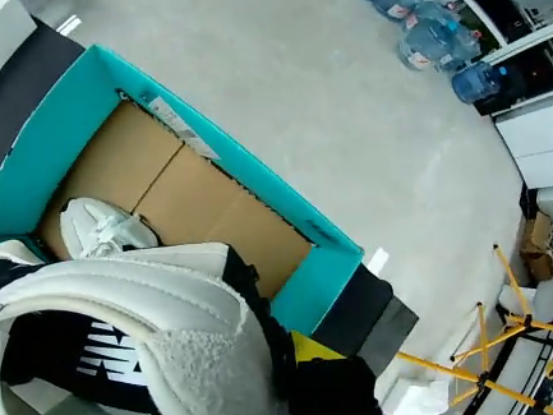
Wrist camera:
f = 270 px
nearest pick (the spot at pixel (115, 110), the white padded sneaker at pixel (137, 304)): The white padded sneaker at pixel (137, 304).
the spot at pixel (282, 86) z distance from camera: 128.4 cm.
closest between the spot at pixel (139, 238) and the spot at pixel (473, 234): The spot at pixel (139, 238).
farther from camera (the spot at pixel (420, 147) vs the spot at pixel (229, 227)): The spot at pixel (420, 147).
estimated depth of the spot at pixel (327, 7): 142.6 cm.
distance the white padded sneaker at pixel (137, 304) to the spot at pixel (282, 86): 138.5 cm.
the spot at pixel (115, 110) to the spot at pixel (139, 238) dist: 21.7 cm.
